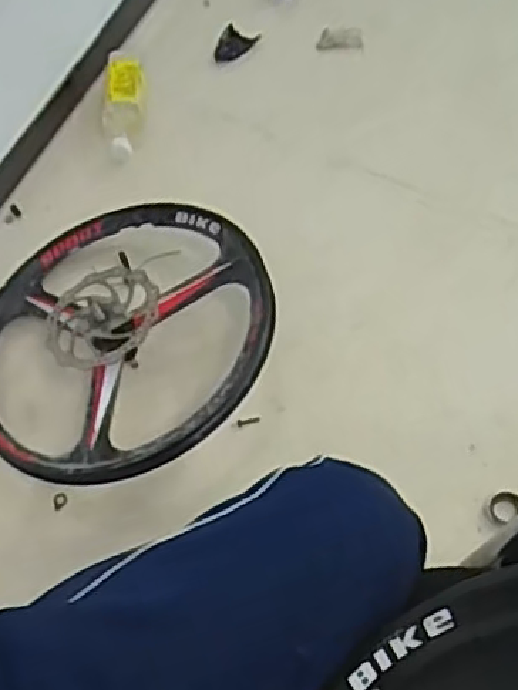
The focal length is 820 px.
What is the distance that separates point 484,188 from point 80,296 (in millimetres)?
575

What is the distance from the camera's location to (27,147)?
1303 mm

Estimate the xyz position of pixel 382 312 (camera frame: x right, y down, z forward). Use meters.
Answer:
(0.166, -0.038, 1.140)

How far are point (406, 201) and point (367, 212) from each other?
0.056 metres

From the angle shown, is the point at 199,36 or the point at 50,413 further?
the point at 199,36

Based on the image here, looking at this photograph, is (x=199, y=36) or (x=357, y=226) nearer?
(x=357, y=226)

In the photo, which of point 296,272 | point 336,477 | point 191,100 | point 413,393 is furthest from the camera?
point 191,100

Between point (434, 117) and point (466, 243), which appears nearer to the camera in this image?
point (466, 243)

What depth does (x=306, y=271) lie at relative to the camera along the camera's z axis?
1.182m

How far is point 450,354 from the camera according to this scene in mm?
1086

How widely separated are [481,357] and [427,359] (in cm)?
6.8

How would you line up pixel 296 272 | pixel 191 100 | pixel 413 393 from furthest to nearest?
pixel 191 100 → pixel 296 272 → pixel 413 393

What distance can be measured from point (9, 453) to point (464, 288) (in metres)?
0.626

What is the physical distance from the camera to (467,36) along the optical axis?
1.390 metres

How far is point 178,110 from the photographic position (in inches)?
52.08

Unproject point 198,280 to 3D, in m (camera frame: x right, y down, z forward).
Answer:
(-0.078, -0.076, 1.089)

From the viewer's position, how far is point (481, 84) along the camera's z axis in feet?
4.330

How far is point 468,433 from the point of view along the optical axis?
102.4 centimetres

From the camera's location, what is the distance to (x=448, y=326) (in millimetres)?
1105

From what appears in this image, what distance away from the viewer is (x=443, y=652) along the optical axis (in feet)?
1.470

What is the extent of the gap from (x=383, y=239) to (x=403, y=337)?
15.4cm

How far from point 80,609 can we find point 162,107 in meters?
0.994

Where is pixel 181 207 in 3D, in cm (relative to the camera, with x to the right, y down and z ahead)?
(-10.4, -17.6, 116.0)
